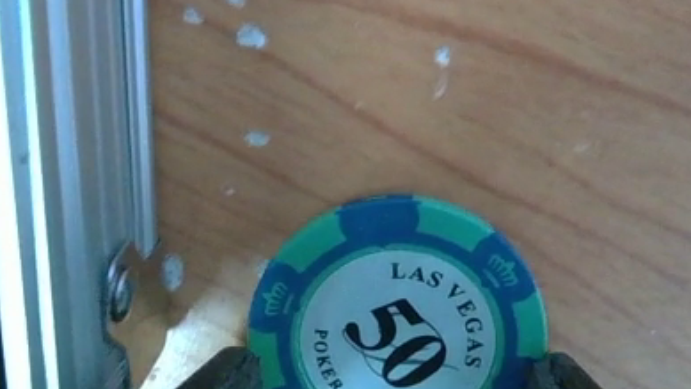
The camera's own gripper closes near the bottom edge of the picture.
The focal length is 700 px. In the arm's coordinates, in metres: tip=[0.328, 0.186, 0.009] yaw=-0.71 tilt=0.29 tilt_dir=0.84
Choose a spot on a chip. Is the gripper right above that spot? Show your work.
Chip: pixel (398, 327)
Spot straight below the gripper: (402, 379)
Gap right in the picture ≈ 0.000 m
Gap up in the picture ≈ 0.009 m
Picture right, in the arm's axes = (cos(yaw), sin(yaw)) = (cos(-0.71), sin(-0.71)) = (0.758, -0.652)
Picture up, in the arm's axes = (-sin(yaw), cos(yaw)) = (0.652, 0.758)
Move = gap right · picture right + gap up · picture up = 0.000 · (0.758, -0.652) + 0.009 · (0.652, 0.758) = (0.006, 0.007) m
Target = tip + move = (0.328, 0.186) + (0.006, 0.007) = (0.334, 0.193) m
Distance to move = √(0.006² + 0.007²) = 0.009 m
Lined up (within 0.02 m)? 0.009 < 0.02, so yes
